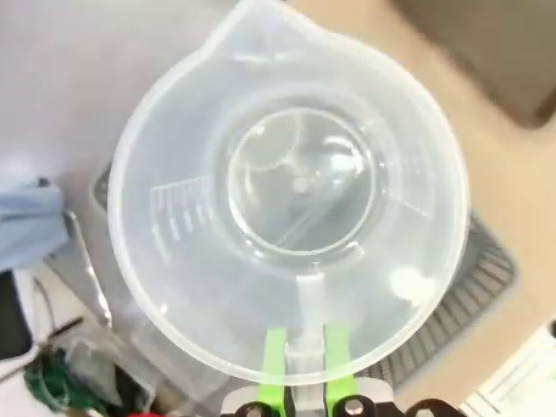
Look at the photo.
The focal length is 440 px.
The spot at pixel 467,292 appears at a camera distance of 21.1 inches.
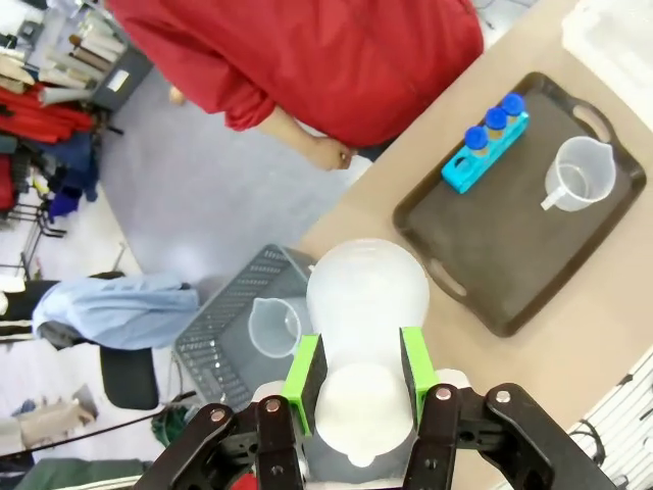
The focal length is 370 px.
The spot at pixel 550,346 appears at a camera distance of 20.7 inches.
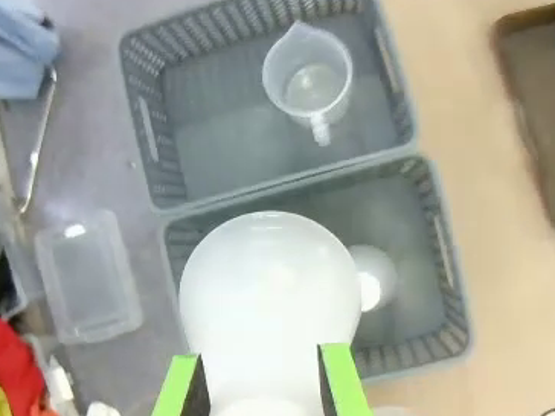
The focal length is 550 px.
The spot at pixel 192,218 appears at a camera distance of 24.5 inches.
